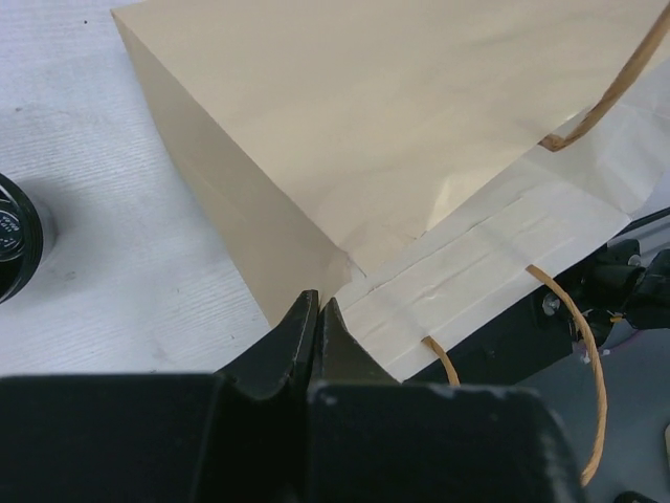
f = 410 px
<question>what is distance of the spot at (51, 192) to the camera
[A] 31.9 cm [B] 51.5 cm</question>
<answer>A</answer>
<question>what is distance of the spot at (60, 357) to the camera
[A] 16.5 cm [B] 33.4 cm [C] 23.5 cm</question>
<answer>B</answer>
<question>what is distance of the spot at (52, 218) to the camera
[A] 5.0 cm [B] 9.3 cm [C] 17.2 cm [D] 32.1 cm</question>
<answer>D</answer>
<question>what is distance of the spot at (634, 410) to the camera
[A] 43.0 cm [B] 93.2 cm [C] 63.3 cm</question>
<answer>C</answer>
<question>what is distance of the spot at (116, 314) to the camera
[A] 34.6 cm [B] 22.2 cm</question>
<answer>A</answer>
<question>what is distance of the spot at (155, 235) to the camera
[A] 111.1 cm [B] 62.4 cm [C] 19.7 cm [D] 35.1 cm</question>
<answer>D</answer>
